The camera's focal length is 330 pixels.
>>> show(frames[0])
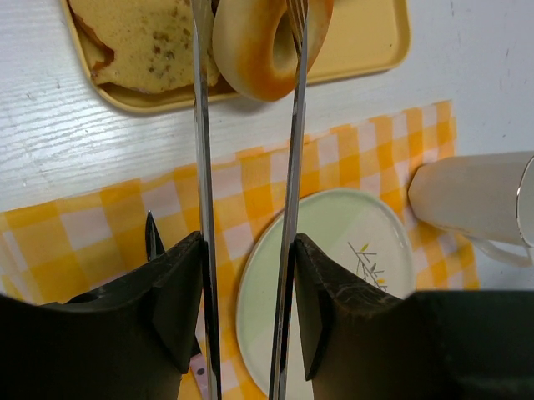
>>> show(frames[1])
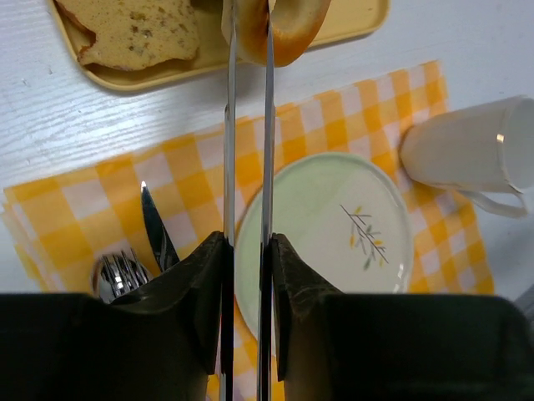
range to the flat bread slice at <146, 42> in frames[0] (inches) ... 8.0
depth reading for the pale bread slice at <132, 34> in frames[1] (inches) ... 9.1
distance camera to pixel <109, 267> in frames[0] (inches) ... 8.8
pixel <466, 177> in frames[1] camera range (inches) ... 11.9
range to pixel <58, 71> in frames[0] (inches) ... 8.1
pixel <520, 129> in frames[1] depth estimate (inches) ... 11.4
